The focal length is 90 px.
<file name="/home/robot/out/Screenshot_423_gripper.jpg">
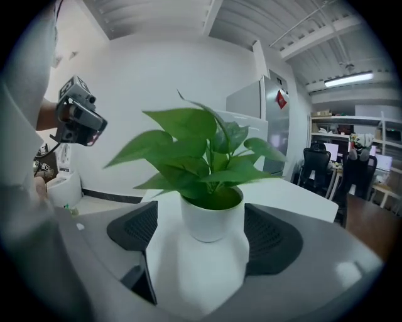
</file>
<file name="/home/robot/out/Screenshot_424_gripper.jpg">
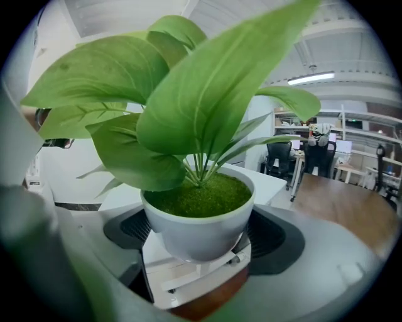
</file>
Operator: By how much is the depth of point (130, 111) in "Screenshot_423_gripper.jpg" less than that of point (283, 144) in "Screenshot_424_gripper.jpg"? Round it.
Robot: 44 centimetres.
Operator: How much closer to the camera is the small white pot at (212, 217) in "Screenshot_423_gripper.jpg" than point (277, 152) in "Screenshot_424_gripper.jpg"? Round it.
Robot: 138 centimetres.
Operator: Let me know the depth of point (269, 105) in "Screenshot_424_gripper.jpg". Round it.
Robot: Roughly 216 centimetres.
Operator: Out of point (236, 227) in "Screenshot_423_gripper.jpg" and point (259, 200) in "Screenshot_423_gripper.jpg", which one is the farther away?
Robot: Point (259, 200) in "Screenshot_423_gripper.jpg".
